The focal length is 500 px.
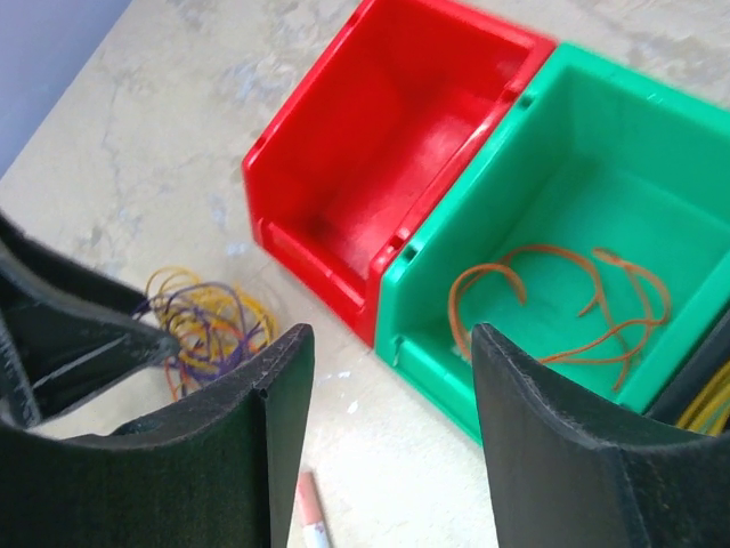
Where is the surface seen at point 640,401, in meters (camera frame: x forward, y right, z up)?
(0.177, 0.103, -0.047)

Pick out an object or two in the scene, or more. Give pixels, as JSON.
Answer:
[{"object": "single orange cable", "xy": [599, 282]}]

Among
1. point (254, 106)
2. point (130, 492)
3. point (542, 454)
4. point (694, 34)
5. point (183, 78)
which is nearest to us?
point (130, 492)

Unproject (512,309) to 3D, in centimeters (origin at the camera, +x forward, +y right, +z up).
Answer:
(28.0, 8.5, -2.1)

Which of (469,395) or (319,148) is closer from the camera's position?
(469,395)

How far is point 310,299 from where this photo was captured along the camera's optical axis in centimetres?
34.7

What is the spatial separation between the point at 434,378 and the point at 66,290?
0.225 meters

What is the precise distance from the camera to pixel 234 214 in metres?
0.398

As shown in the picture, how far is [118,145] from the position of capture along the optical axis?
48.5cm

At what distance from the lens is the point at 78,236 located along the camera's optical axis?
0.475 m

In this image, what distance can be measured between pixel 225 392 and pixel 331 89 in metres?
0.243

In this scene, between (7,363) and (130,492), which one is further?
(7,363)

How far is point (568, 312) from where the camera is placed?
26.6 cm

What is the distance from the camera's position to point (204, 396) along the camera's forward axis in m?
0.092

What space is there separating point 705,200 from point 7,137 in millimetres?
684

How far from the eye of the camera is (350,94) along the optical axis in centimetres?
31.0

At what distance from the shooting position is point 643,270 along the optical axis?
0.255m

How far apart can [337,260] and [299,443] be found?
0.210m
